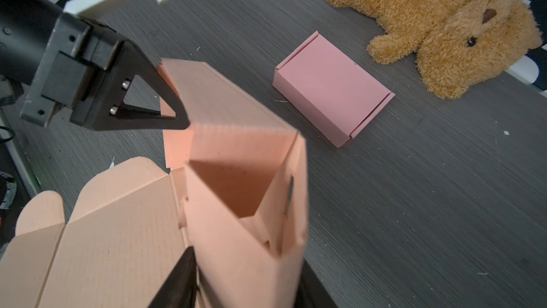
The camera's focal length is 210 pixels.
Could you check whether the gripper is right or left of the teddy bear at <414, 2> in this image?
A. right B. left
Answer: B. left
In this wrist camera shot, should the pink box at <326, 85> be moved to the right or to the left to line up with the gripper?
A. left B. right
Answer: A. left
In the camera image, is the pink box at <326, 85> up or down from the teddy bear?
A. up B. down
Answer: B. down
